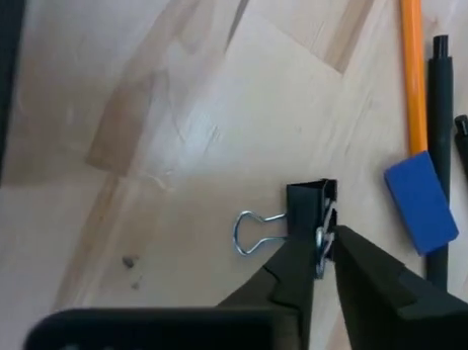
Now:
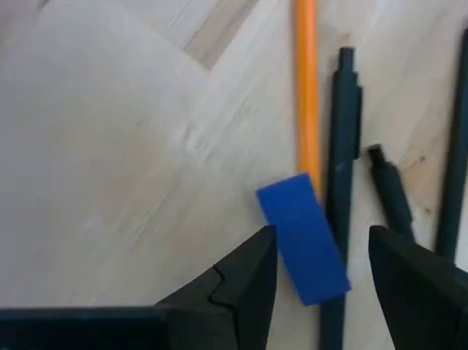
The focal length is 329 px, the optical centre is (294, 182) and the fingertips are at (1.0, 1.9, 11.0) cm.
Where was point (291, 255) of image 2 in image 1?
[411, 216]
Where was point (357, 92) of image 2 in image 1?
[451, 74]
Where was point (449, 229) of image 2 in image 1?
out of view
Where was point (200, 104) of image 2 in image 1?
[338, 105]
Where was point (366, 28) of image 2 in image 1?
[448, 13]
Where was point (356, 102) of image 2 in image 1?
[451, 83]
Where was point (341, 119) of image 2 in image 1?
[440, 100]
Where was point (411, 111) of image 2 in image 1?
out of view
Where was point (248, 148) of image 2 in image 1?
[373, 135]
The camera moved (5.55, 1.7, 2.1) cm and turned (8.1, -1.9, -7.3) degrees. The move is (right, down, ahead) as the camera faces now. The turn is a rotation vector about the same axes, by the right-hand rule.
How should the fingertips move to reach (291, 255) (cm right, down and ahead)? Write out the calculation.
Match in image 1: (411, 216)
Lens distortion: small
Without the rotation = (411, 216) rotated by (-8.1, 1.9, 7.3) degrees = (418, 281)
Parallax in x = 418 − 291 = 127 px
Pixels from centre = 418 − 294 = 124 px
Depth = (focal length × move right − pixels from centre × move ahead) / parallax = (329 × 5.55 − 124 × 2.1) / 127 = (1825.95 − 260.4) / 127 = 1565.55 / 127 = 12.3 cm
Right of the camera = (x − centre x) × depth / focal length = (291 − 294) × 12.3 / 329 = -0.1 cm
Down from the camera = (y − centre y) × depth / focal length = (255 − 182) × 12.3 / 329 = 2.7 cm
Offset = (right, down, depth) − fingertips = (-0.1, 2.7, 12.3) − (1.0, 1.9, 11.0) = (-1.1, 0.8, 1.3) cm
Is that point where the fingertips would close? maybe
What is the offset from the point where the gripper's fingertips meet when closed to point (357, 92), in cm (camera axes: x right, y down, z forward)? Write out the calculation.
Match in image 1: (451, 74)
Lens distortion: small
Without the rotation = (451, 74) rotated by (-8.1, 1.9, 7.3) degrees = (469, 143)
Parallax in x = 469 − 357 = 112 px
Pixels from centre = 469 − 294 = 175 px
Depth = (focal length × move right − pixels from centre × move ahead) / parallax = (329 × 5.55 − 175 × 2.1) / 112 = (1825.95 − 367.5) / 112 = 1458.45 / 112 = 13.0 cm
Right of the camera = (x − centre x) × depth / focal length = (357 − 294) × 13.0 / 329 = 2.5 cm
Down from the camera = (y − centre y) × depth / focal length = (92 − 182) × 13.0 / 329 = -3.6 cm
Offset = (right, down, depth) − fingertips = (2.5, -3.6, 13.0) − (1.0, 1.9, 11.0) = (1.5, -5.5, 2.0) cm
Is that point where the fingertips would close? no
